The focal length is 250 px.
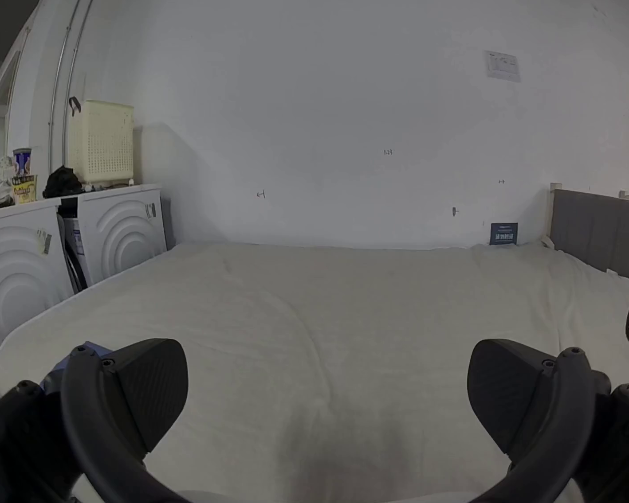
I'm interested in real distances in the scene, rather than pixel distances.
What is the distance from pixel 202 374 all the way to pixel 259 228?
99.0cm

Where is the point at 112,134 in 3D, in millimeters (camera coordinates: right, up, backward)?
(-1169, 613, -1034)

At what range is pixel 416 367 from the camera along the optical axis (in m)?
0.431

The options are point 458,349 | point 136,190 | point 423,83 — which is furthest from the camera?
point 136,190

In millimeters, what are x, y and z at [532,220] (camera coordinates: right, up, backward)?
(1194, 124, -1037)

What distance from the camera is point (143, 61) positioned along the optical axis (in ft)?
3.828

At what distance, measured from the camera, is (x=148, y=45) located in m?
1.122

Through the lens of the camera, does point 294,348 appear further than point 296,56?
No

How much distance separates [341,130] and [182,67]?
1.112 meters

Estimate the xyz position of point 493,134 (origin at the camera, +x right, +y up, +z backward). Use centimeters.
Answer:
(90.1, 56.4, -96.2)

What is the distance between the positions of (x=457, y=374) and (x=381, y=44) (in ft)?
4.495

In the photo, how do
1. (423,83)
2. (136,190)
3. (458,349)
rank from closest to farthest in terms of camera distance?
(458,349)
(423,83)
(136,190)

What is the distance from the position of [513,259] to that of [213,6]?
85.74 inches

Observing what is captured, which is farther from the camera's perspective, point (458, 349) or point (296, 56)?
point (296, 56)

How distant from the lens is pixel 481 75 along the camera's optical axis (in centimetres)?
87.6

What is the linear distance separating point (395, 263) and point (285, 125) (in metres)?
0.847

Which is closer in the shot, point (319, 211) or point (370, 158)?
point (370, 158)

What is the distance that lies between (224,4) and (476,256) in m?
1.997

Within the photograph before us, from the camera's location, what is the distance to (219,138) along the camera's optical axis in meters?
1.239

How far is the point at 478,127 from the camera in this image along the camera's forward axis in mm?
971

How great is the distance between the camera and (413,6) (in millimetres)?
819

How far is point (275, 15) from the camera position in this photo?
3.158 feet

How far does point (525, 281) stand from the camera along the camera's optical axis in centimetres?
66.1
